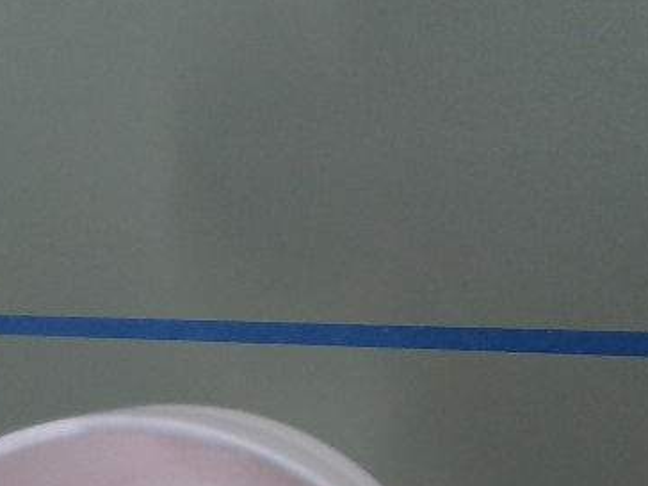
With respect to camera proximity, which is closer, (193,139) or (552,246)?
(552,246)

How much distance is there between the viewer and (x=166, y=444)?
0.204 m

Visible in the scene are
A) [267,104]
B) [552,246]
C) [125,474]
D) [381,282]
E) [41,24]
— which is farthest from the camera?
[41,24]

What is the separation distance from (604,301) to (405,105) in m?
0.121

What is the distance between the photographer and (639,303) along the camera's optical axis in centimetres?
32.2

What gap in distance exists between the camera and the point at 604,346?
0.326 meters

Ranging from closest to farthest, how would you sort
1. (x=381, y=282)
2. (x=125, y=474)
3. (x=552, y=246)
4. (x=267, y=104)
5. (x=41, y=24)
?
(x=125, y=474) < (x=552, y=246) < (x=381, y=282) < (x=267, y=104) < (x=41, y=24)

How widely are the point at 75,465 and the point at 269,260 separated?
0.623 feet

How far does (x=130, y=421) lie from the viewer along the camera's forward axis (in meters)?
0.190

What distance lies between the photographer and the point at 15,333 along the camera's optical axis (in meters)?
0.431

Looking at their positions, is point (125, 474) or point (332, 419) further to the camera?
point (332, 419)

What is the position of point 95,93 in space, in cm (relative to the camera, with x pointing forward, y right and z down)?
(42.0, -11.2, -7.3)

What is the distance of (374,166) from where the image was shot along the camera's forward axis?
36.6cm

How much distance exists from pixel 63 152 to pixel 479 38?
0.214 metres

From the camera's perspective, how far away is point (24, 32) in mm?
436

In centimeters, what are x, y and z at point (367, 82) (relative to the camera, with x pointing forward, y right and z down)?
(36.9, 2.0, -7.1)

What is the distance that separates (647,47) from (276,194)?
172 millimetres

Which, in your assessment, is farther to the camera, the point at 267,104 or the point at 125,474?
the point at 267,104

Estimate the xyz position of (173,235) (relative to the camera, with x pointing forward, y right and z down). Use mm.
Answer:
(401, -71, -3)

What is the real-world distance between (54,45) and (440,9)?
19.8 centimetres

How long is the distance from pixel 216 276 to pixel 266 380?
5.4 centimetres

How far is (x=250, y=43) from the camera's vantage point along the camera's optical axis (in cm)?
39.0

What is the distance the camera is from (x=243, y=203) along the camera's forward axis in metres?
0.388
